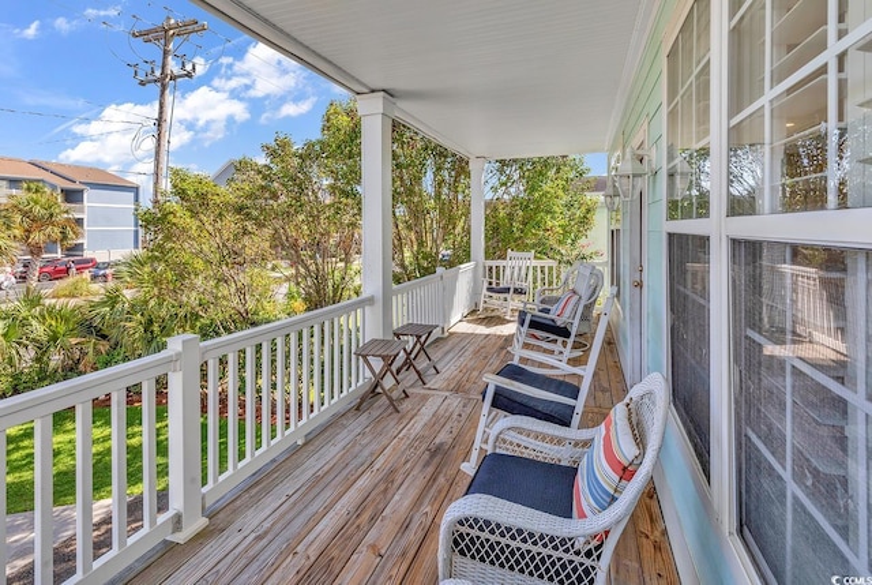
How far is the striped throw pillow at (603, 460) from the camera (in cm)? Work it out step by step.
Endpoints: (631, 411), (573, 518)
Real size ≈ 38.2 cm
Size in pixels = sqrt((631 - 573)^2 + (518 - 411)^2) = 122 px
Focal length ≈ 480 px
Depth = focal length * real size / size in pixels = 480 * 38.2 / 122 = 150.3 cm
